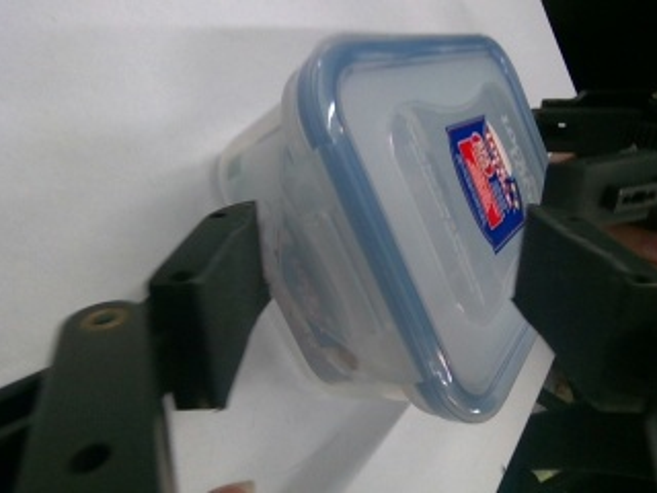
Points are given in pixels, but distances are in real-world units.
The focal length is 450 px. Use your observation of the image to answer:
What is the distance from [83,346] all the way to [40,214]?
1.77 inches

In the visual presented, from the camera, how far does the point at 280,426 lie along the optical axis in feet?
0.40

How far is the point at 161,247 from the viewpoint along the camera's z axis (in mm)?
111

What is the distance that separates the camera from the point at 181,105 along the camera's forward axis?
0.12 m

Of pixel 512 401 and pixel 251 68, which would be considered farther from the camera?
pixel 512 401

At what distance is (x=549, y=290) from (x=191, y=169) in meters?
0.09

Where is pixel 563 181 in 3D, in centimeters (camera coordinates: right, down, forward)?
(7.6, -2.1, 13.8)

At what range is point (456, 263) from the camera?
102 millimetres

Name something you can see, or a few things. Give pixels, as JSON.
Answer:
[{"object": "clear box", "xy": [387, 220]}]

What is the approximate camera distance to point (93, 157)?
0.345 feet

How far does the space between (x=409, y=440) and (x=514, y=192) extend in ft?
0.30

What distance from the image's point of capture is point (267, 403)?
12.0 cm

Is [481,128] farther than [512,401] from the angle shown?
No

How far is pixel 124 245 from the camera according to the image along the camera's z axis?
0.345ft

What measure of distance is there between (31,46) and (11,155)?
0.087ft

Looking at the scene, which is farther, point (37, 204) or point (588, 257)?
point (37, 204)

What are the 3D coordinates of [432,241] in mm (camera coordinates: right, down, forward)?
(23, -1, 98)

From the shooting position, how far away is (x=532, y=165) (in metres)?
0.16
